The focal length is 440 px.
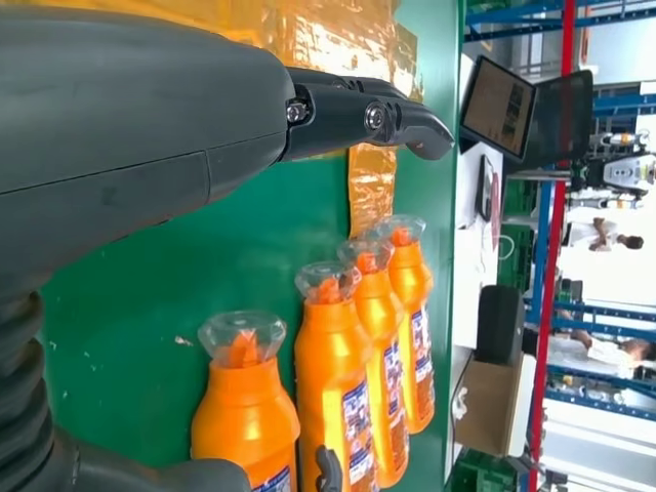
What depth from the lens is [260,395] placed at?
1.050ft

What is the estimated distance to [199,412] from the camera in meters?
0.32

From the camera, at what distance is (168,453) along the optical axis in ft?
1.01

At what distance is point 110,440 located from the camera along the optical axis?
10.63 inches

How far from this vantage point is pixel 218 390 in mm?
317
